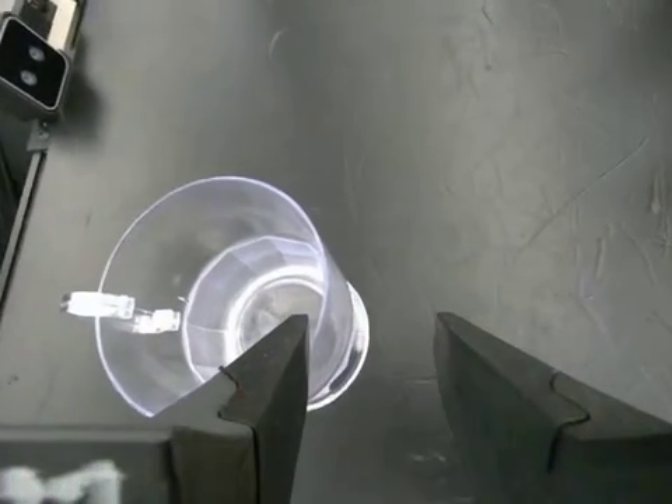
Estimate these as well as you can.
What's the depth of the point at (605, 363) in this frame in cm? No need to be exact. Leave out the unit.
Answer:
17
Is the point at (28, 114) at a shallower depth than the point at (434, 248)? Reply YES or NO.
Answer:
NO.
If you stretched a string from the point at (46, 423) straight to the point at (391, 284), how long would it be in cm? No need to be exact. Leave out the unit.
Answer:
18
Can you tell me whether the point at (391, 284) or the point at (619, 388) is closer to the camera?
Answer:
point at (619, 388)
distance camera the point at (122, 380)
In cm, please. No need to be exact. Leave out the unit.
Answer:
13
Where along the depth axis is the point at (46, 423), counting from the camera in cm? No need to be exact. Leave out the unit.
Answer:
22
